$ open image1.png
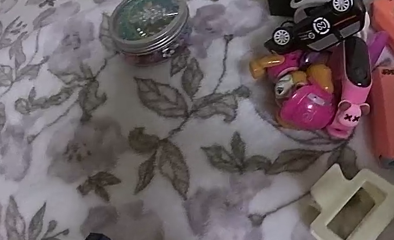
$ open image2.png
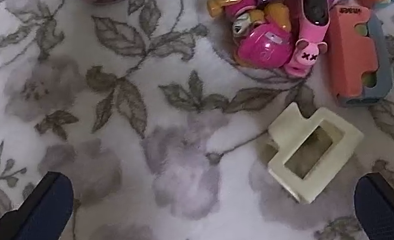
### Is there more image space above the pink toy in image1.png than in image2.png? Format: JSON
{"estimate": "yes"}

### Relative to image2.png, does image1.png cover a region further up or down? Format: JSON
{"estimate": "up"}

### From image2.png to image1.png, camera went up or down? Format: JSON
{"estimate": "up"}

